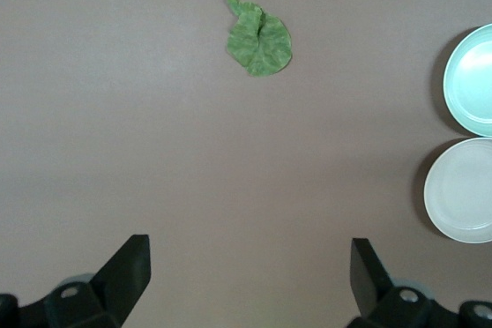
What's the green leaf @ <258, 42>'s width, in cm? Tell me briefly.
The green leaf @ <258, 42> measures 10.5 cm across.
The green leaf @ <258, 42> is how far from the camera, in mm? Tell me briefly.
The distance between the lens and the green leaf @ <258, 42> is 597 mm.
